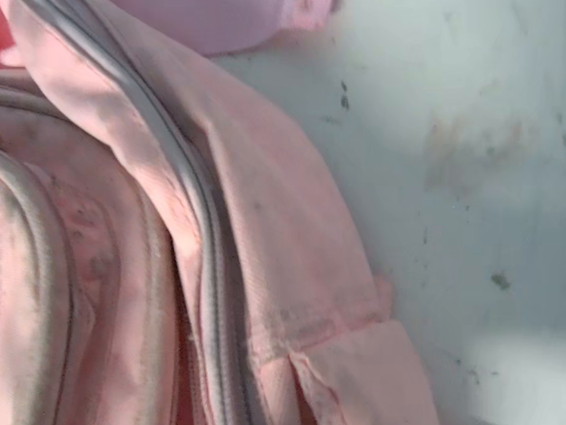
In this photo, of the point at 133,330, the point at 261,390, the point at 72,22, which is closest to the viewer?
the point at 261,390

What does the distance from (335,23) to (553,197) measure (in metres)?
0.091

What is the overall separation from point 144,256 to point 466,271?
0.325 feet

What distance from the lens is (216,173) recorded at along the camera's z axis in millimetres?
112

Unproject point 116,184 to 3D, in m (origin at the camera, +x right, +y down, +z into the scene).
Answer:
(-0.051, -0.007, 0.130)

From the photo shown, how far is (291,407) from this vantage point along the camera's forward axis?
92mm

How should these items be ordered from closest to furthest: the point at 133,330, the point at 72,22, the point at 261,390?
the point at 261,390 < the point at 133,330 < the point at 72,22

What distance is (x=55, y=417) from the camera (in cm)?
10.5

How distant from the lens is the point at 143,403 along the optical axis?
0.357 ft

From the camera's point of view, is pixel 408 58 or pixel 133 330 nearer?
pixel 133 330

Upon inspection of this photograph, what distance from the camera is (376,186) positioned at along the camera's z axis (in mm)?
149

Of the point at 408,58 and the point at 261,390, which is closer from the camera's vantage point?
the point at 261,390

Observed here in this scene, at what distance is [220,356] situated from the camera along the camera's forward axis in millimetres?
96

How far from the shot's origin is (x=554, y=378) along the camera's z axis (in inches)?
4.67

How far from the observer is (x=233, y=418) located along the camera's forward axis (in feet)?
0.299

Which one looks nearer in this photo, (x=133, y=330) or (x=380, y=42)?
(x=133, y=330)

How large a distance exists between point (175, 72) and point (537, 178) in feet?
0.355

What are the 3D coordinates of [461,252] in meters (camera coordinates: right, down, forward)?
(0.056, 0.013, 0.134)

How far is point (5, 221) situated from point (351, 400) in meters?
0.103

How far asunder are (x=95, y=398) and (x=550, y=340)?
5.18 inches

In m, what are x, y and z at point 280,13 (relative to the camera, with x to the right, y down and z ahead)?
(-0.001, -0.069, 0.172)

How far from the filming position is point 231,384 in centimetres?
9.4

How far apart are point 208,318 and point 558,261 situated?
0.100 m
